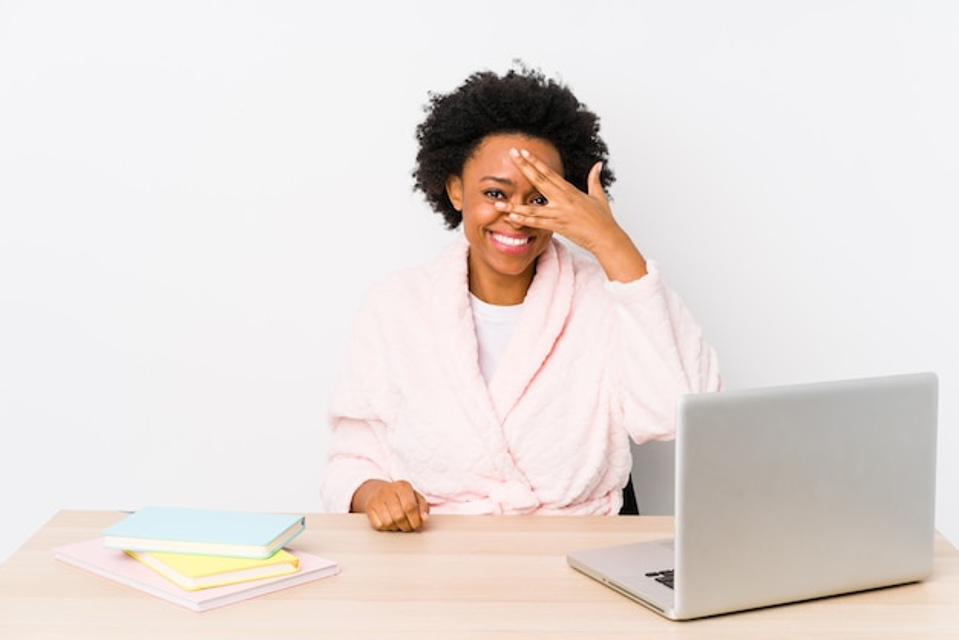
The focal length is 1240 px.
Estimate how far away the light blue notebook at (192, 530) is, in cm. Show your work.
Endpoints: (108, 527), (295, 537)
Actual span ≈ 25.0 cm
Span in the image = √((295 − 108)² + (537 − 527)²) = 187 px
Distance from the camera = focal length × actual span / span in the image = 1240 × 25.0 / 187 = 165.8 cm
